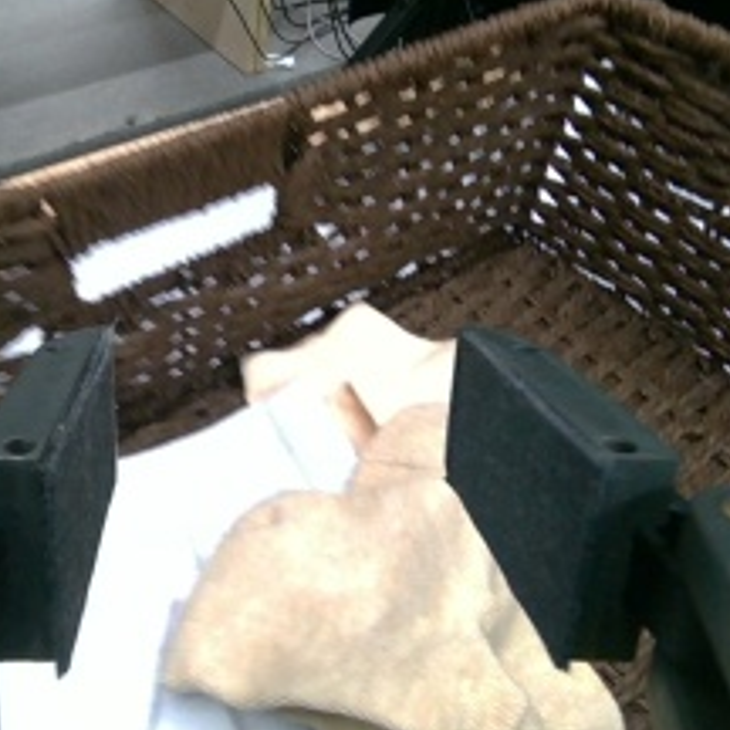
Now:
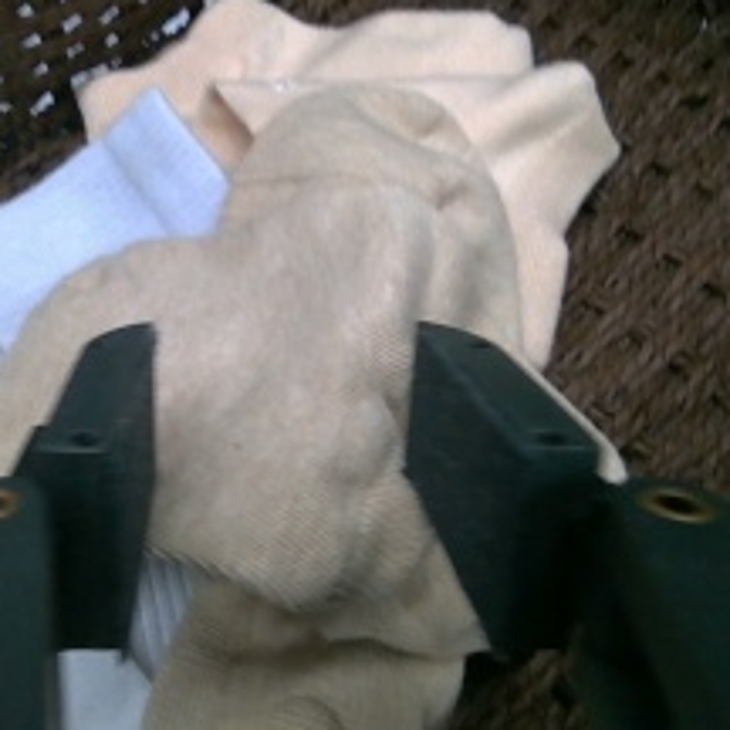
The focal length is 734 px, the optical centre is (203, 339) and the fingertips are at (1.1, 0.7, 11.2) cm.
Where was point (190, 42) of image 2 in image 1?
[327, 337]
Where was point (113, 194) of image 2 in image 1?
[267, 446]
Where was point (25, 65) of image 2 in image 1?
[210, 340]
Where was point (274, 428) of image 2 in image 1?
[407, 641]
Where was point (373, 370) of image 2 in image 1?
[471, 610]
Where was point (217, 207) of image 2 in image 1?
[349, 474]
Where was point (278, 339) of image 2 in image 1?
[403, 582]
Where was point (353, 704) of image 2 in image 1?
out of view
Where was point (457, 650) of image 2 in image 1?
out of view
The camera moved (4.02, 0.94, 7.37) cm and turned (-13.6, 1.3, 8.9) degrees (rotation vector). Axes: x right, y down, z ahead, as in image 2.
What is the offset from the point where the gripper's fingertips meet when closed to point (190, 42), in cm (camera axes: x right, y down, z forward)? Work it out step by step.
In image 1: (327, 337)
Lens distortion: small
Corrected for the turn = (327, 337) rotated by (13.6, -1.3, -8.9) degrees = (298, 142)
Parallax in x = 298 - 190 = 108 px
Pixels from centre = 298 - 203 = 95 px
Depth = (focal length × move right - pixels from centre × move ahead) / parallax = (734 × 4.02 - 95 × 7.37) / 108 = (2950.68 - 700.15) / 108 = 2250.53 / 108 = 20.8 cm
Right of the camera = (x - centre x) × depth / focal length = (190 - 203) × 20.8 / 734 = -0.4 cm
Down from the camera = (y - centre y) × depth / focal length = (42 - 339) × 20.8 / 734 = -8.4 cm
Offset = (right, down, depth) - fingertips = (-0.4, -8.4, 20.8) - (1.1, 0.7, 11.2) = (-1.5, -9.1, 9.6) cm
If I closed now, would that point be between the fingertips? no
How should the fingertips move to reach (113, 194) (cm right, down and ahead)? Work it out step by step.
In image 1: (267, 446)
Lens distortion: small
Corrected for the turn = (267, 446) rotated by (13.6, -1.3, -8.9) degrees = (252, 262)
Parallax in x = 252 - 113 = 139 px
Pixels from centre = 252 - 203 = 49 px
Depth = (focal length × move right - pixels from centre × move ahead) / parallax = (734 × 4.02 - 49 × 7.37) / 139 = (2950.68 - 361.13) / 139 = 2589.55 / 139 = 18.6 cm
Right of the camera = (x - centre x) × depth / focal length = (113 - 203) × 18.6 / 734 = -2.3 cm
Down from the camera = (y - centre y) × depth / focal length = (194 - 339) × 18.6 / 734 = -3.7 cm
Offset = (right, down, depth) - fingertips = (-2.3, -3.7, 18.6) - (1.1, 0.7, 11.2) = (-3.4, -4.4, 7.4) cm
If I closed now, would that point be between the fingertips? no
